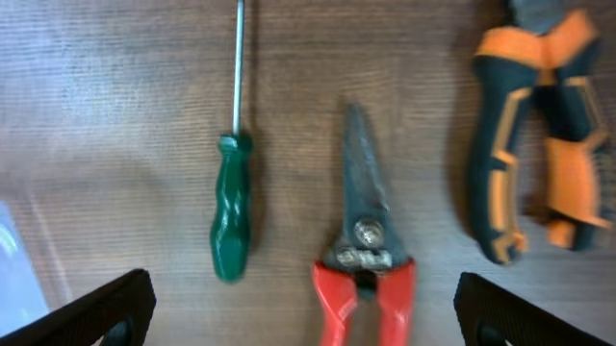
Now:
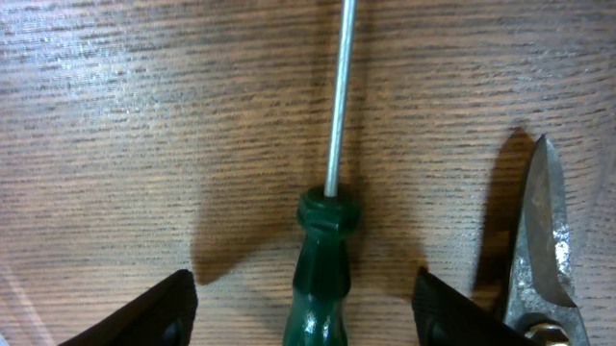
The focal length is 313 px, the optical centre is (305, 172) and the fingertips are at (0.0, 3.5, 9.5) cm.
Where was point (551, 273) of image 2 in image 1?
[368, 187]
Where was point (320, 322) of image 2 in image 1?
[228, 207]
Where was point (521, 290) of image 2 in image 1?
[352, 198]
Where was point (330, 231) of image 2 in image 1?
[234, 152]
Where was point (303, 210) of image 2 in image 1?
[221, 141]
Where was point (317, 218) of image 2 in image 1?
[226, 146]
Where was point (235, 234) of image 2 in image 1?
[184, 163]
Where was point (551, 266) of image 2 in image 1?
[368, 183]
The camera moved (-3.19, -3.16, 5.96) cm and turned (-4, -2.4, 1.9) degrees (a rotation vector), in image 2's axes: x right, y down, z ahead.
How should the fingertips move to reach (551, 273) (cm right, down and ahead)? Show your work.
Same point in image 1: (368, 187)
Lens distortion: small
Corrected for the turn = (368, 187) rotated by (4, 2.4, -1.9) degrees = (382, 163)
Shift in x = 382 - 551 = -169 px
Pixels from centre = 382 - 305 = 77 px
Depth = (focal length * move right - pixels from centre * move ahead) / shift = (313 * (-3.19) - 77 * 5.96) / (-169) = (-998.47 - 458.92) / (-169) = -1457.39 / (-169) = 8.6 cm
Right of the camera = (x - centre x) * depth / focal length = (551 - 305) * 8.6 / 313 = 6.8 cm
Down from the camera = (y - centre y) * depth / focal length = (273 - 172) * 8.6 / 313 = 2.8 cm
Offset = (right, down, depth) - fingertips = (6.8, 2.8, 8.6) - (0.0, 3.5, 9.5) = (6.8, -0.7, -0.9) cm
Would closing now pinch that exact spot? no
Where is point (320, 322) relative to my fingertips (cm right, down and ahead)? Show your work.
Same point in image 1: (228, 207)
Lens distortion: small
Corrected for the turn = (228, 207) rotated by (4, 2.4, -1.9) degrees = (243, 187)
Shift in y = 187 - 322 = -135 px
Pixels from centre = 187 - 172 = 15 px
Depth = (focal length * move down - pixels from centre * move ahead) / shift = (313 * (-3.16) - 15 * 5.96) / (-135) = (-989.08 - 89.4) / (-135) = -1078.48 / (-135) = 8.0 cm
Right of the camera = (x - centre x) * depth / focal length = (320 - 305) * 8.0 / 313 = 0.4 cm
Down from the camera = (y - centre y) * depth / focal length = (322 - 172) * 8.0 / 313 = 3.8 cm
Offset = (right, down, depth) - fingertips = (0.4, 3.8, 8.0) - (0.0, 3.5, 9.5) = (0.4, 0.3, -1.5) cm
Would closing now pinch that exact spot? yes
